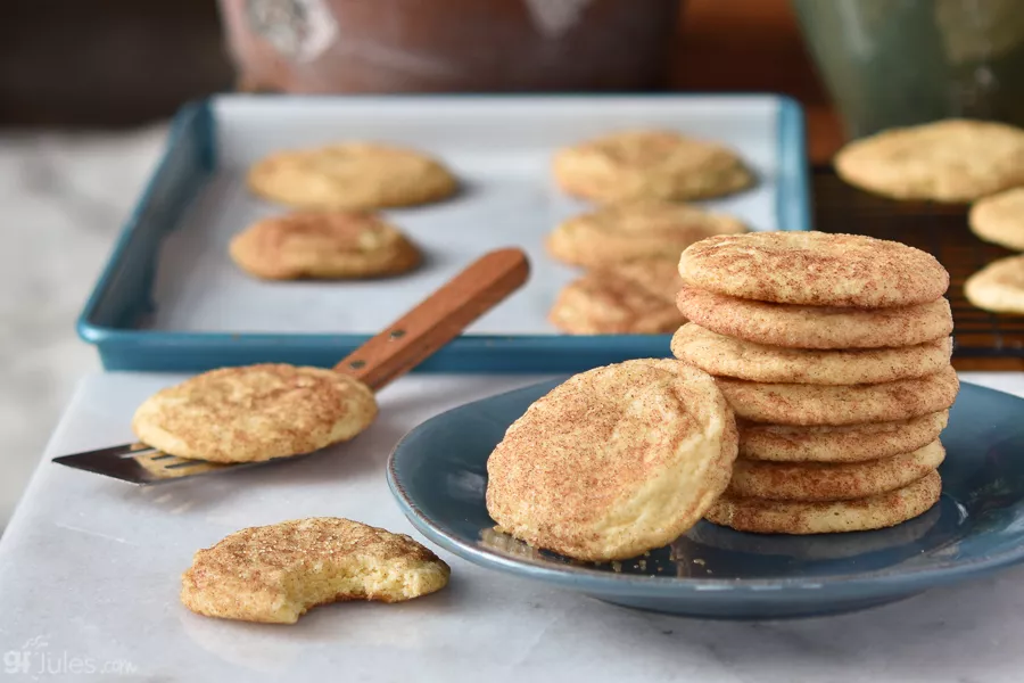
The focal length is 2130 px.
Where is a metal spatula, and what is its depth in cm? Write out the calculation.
Location: (357, 364)
Edges: (60, 463), (528, 272)
Size in pixels = √((528 - 60)² + (463 - 272)²) = 505 px
True size ≈ 16.8 cm
Distance = focal length × true size / size in pixels = 2130 × 16.8 / 505 = 70.9 cm
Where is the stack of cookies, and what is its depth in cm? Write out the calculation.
Location: (823, 376)
Edges: (779, 232), (870, 528)
Size in pixels = √((870 - 779)² + (528 - 232)²) = 310 px
True size ≈ 8.0 cm
Distance = focal length × true size / size in pixels = 2130 × 8.0 / 310 = 55.0 cm
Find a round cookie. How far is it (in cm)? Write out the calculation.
Location: (817, 322)
Edges: (680, 311), (951, 329)
Size in pixels = √((951 - 680)² + (329 - 311)²) = 272 px
True size ≈ 6.9 cm
Distance = focal length × true size / size in pixels = 2130 × 6.9 / 272 = 54.0 cm
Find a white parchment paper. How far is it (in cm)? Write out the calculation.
Location: (444, 228)
Edges: (162, 260), (776, 128)
Size in pixels = √((776 - 162)² + (260 - 128)²) = 628 px
True size ≈ 29.8 cm
Distance = focal length × true size / size in pixels = 2130 × 29.8 / 628 = 101.1 cm
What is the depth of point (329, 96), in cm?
110.8
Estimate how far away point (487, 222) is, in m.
0.980
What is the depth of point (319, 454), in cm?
66.6
